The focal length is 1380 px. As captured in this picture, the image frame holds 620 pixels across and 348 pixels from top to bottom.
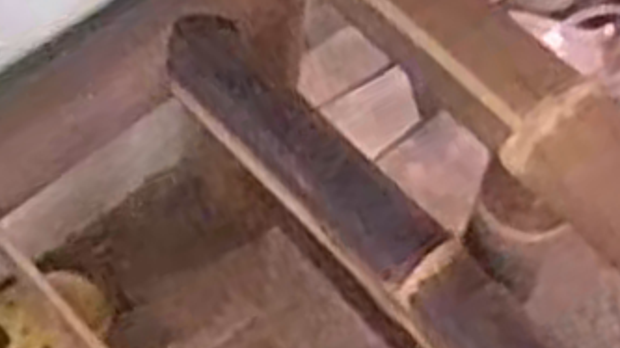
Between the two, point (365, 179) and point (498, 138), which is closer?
point (498, 138)

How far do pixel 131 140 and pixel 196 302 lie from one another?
15.2 cm

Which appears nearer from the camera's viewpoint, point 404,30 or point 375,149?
point 404,30

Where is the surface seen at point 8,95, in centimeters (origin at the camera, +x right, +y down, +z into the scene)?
(-20.5, -5.3, 92.8)

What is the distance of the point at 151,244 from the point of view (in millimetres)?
1199

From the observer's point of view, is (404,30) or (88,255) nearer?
(404,30)

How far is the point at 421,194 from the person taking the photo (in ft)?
4.072

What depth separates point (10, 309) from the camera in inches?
44.65

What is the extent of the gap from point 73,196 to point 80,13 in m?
0.312

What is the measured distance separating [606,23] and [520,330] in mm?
531

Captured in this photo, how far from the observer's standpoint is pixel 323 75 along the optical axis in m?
1.228

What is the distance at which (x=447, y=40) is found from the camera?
795mm

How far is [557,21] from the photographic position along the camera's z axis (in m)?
1.299

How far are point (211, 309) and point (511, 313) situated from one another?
0.420 metres

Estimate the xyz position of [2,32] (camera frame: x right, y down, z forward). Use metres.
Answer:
(-0.201, -0.093, 0.895)

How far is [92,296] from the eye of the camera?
1180mm

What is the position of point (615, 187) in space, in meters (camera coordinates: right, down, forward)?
(0.164, 0.007, 0.763)

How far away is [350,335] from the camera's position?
1.191m

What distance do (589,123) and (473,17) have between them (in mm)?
91

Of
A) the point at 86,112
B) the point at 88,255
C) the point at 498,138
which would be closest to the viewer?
the point at 498,138

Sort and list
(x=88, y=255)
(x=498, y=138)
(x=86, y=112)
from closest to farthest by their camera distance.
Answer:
1. (x=498, y=138)
2. (x=86, y=112)
3. (x=88, y=255)

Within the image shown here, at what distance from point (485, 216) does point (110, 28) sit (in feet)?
0.930

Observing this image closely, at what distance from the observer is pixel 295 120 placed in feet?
3.093
